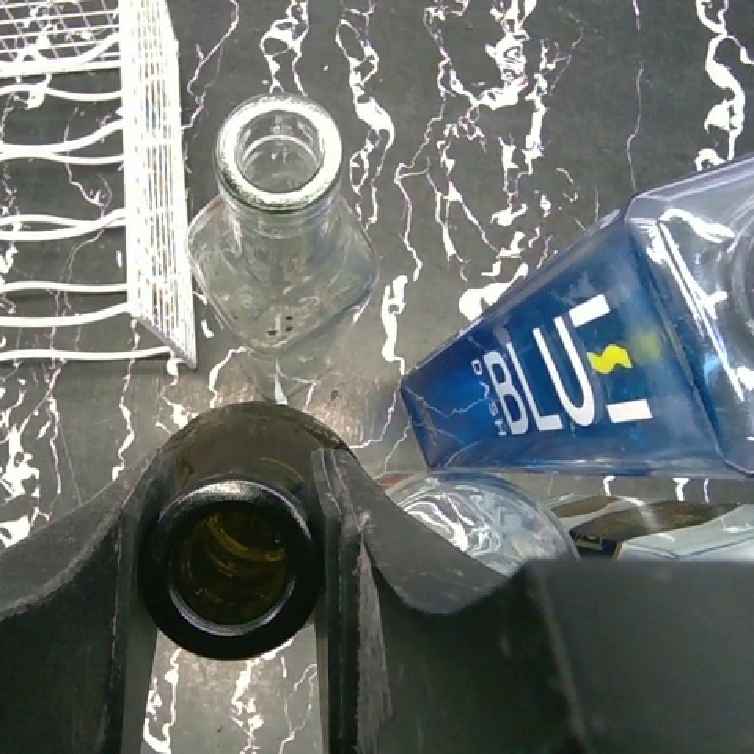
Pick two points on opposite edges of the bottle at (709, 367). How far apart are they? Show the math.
True span ≈ 5.9 cm
Edge pixels: (648, 192), (747, 475)
Apparent span = √((747 - 648)² + (475 - 192)²) = 300 px
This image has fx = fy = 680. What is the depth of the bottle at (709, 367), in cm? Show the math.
Distance = focal length · true span / apparent span = 680 · 5.9 / 300 = 13.4 cm
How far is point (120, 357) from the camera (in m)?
0.401
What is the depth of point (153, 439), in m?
0.401
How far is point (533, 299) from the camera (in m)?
0.186
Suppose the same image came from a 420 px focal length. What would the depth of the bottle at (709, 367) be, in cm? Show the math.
Distance = focal length · true span / apparent span = 420 · 5.9 / 300 = 8.3 cm
